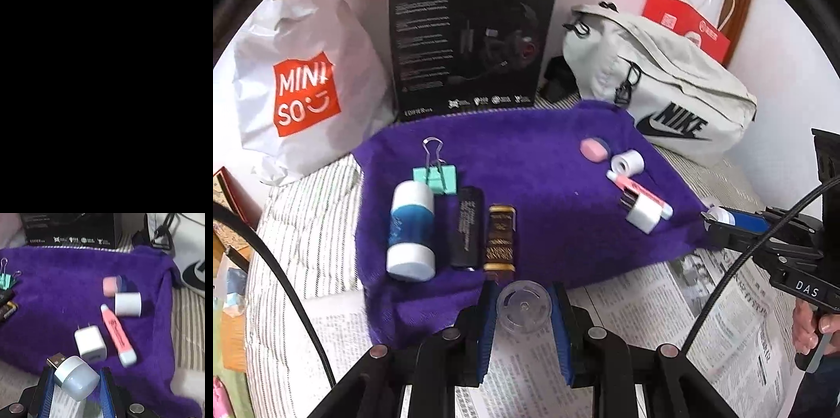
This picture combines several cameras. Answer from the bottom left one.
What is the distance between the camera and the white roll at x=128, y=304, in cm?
21.8 cm

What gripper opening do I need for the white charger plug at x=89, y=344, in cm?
2.7 cm

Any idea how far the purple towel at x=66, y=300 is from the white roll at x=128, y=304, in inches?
3.6 in

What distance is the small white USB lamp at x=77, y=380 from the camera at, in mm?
108 mm

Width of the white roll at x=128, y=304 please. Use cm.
3.2 cm

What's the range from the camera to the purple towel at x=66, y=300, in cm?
27.0 cm

